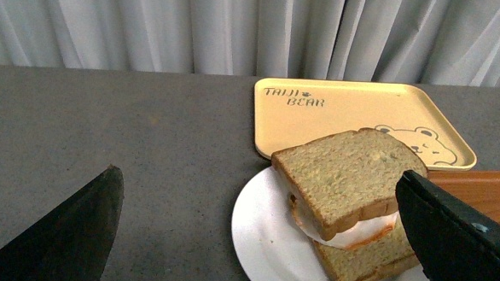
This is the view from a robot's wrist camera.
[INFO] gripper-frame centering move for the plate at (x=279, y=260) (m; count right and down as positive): (0.045, 0.235)
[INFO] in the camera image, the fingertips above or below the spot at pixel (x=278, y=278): above
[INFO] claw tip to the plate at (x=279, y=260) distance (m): 0.278
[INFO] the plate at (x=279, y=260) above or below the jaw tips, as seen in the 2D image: below
